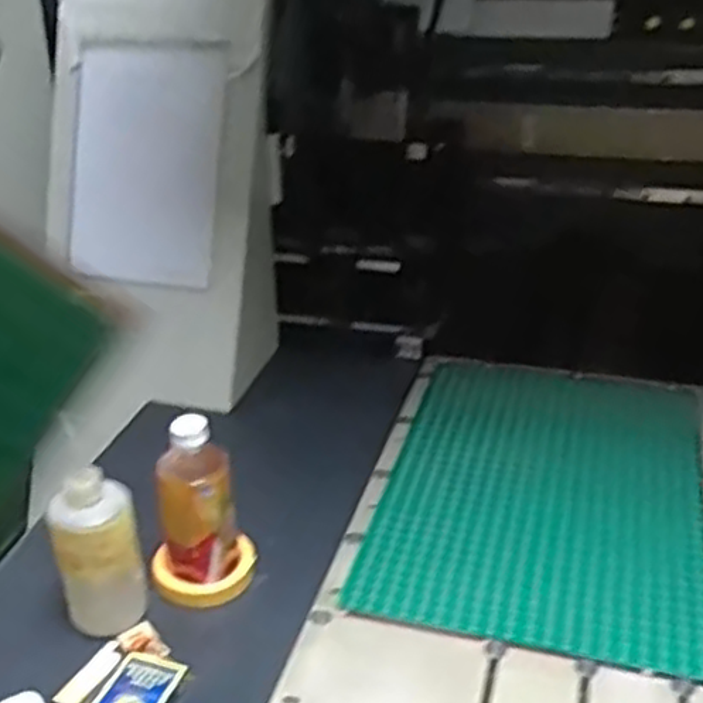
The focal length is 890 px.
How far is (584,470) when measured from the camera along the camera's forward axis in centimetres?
102.7

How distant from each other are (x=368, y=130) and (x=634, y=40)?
0.390 metres

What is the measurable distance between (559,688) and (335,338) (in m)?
0.728

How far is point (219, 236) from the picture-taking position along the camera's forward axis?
1.163 meters

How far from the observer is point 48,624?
0.814 metres

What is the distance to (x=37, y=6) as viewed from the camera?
1.658 meters

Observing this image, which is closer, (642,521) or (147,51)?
(642,521)

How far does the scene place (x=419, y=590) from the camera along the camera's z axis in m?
0.849

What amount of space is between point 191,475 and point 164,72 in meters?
0.623

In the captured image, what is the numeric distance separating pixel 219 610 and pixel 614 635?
0.370m

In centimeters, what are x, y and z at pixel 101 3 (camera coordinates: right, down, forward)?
(-32.6, -44.7, 118.9)

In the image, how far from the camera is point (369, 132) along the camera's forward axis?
137.5 cm

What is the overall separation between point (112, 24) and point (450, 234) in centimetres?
74.3

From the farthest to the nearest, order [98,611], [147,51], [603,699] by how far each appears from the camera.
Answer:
[147,51], [98,611], [603,699]

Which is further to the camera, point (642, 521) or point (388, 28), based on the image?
point (388, 28)

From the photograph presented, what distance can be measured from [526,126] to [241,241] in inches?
21.80

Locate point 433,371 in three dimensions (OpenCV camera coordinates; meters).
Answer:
(0.111, 0.030, 1.232)

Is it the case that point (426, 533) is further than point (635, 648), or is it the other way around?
point (426, 533)

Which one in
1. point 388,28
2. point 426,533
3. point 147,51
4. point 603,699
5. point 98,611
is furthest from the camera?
point 388,28

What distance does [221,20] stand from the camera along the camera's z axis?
118.1cm

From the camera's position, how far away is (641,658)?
77.6 cm

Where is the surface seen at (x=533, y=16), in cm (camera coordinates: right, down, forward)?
(26.8, -49.2, 138.8)

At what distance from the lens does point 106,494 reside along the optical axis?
77.7cm
